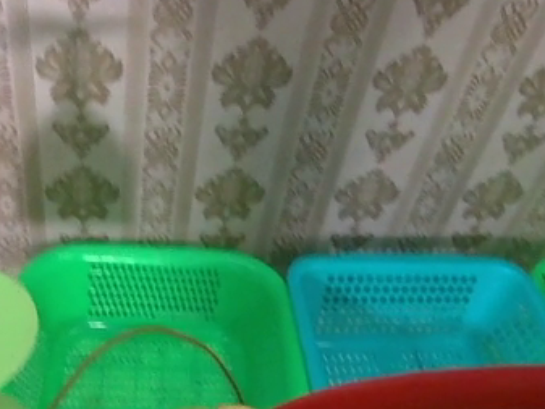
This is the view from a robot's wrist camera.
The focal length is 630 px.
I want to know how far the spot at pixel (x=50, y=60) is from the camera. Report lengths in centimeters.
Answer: approx. 48.0 centimeters
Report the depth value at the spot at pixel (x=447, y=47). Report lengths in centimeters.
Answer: approx. 54.9 centimeters
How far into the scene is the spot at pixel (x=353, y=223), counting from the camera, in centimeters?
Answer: approx. 67.9 centimeters
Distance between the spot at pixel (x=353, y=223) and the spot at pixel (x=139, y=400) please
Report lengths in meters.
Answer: approx. 0.284 meters
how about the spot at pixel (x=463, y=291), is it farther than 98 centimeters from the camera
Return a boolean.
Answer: false
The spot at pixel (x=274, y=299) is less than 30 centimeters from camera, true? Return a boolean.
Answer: false
